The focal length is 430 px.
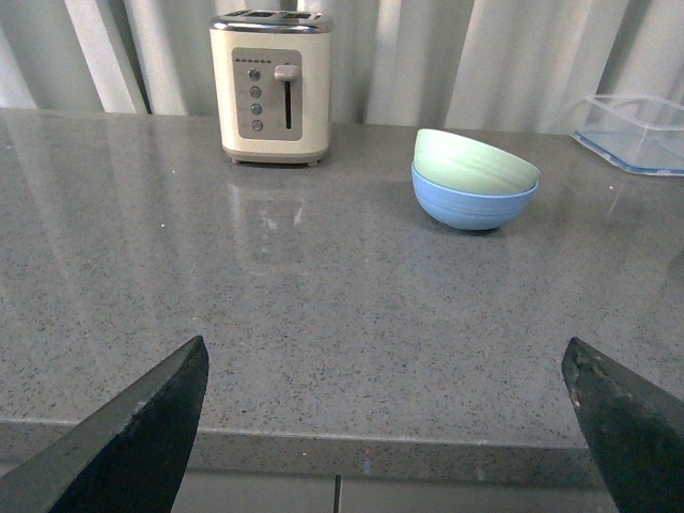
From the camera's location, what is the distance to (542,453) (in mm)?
250

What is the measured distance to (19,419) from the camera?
249 millimetres

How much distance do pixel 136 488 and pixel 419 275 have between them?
1.122ft

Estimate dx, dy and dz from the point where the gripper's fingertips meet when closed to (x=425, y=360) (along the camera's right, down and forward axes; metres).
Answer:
(0.051, 0.048, 0.201)

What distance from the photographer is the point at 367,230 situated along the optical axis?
0.466 m

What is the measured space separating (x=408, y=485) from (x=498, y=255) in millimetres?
250

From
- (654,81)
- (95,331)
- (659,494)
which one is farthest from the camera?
(654,81)

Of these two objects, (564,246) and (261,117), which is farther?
(261,117)

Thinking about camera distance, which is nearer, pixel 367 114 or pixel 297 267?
pixel 297 267

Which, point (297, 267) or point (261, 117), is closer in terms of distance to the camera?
point (297, 267)

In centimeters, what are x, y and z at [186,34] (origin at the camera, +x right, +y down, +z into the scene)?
(-27.6, -40.5, 75.1)

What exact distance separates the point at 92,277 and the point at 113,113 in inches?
23.94

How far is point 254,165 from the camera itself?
625mm

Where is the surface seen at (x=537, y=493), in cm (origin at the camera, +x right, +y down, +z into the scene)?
(12.1, 14.3, 26.2)

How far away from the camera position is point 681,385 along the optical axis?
29.1 centimetres

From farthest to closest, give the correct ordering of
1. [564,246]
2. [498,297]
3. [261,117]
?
[261,117]
[564,246]
[498,297]

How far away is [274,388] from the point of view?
277mm

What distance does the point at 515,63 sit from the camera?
759 mm

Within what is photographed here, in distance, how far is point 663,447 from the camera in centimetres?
7.3

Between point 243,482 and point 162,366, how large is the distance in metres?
0.214

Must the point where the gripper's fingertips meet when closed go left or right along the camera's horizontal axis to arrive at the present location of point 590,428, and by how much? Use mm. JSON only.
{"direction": "right", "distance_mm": 44}

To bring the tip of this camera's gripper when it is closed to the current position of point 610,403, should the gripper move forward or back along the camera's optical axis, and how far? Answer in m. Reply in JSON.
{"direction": "back", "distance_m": 0.017}

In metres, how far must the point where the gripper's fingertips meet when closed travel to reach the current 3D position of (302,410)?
0.179

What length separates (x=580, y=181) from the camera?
0.625 meters

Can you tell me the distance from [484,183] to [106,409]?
1.561ft

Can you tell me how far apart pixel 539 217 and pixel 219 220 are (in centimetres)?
37.5

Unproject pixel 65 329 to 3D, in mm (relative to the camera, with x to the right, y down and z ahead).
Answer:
(-207, 50, 316)
